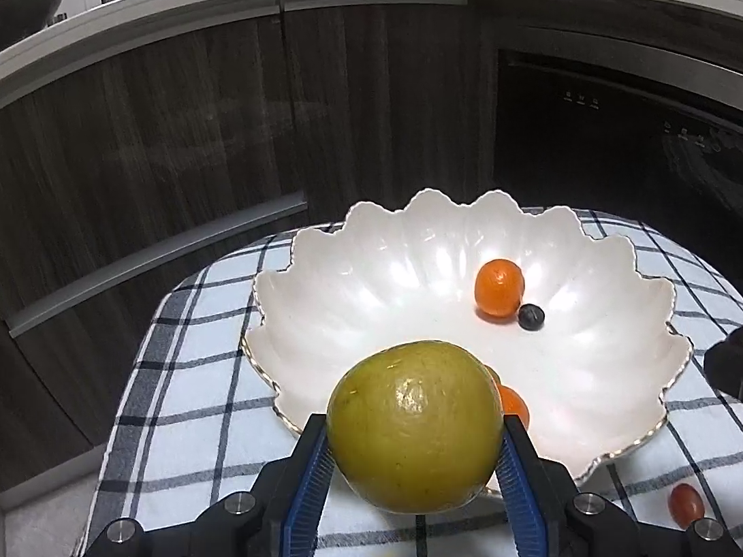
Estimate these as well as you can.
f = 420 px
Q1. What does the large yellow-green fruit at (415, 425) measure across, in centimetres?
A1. 4.4

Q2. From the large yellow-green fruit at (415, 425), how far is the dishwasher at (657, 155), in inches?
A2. 24.7

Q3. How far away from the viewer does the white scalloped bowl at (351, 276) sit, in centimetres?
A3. 33.7

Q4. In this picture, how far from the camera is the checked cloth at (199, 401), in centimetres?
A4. 27.3

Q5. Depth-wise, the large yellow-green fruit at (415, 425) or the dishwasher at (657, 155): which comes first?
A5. large yellow-green fruit

